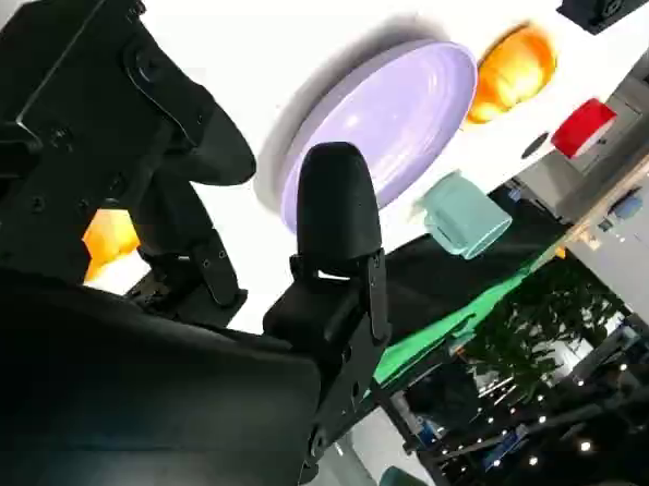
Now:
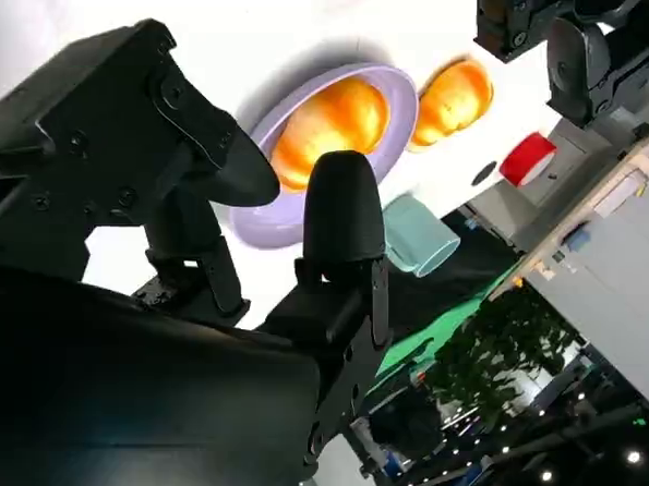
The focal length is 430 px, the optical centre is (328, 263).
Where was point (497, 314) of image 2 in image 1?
[537, 285]
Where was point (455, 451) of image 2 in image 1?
[490, 420]
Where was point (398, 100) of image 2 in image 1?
[456, 78]
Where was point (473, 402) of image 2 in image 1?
[510, 372]
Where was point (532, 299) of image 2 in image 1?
[574, 269]
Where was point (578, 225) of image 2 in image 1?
[629, 191]
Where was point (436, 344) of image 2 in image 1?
[477, 319]
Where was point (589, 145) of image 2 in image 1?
[645, 105]
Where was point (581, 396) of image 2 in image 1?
[623, 367]
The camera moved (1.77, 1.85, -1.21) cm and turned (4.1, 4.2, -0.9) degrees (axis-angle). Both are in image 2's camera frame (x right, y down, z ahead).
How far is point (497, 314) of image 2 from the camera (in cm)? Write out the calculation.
In image 1: (537, 285)
Lens distortion: small
Corrected for the turn = (537, 285) rotated by (-4.1, -4.2, 0.9) degrees = (500, 318)
Parallax in y = 318 - 314 = 4 px, too small to triangulate
Depth ≈ 338.7 cm
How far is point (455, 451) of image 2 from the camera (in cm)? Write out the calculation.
In image 1: (490, 420)
Lens distortion: small
Corrected for the turn = (490, 420) rotated by (-4.1, -4.2, 0.9) degrees = (456, 454)
Parallax in y = 454 - 451 = 3 px, too small to triangulate
Depth ≈ 439.1 cm
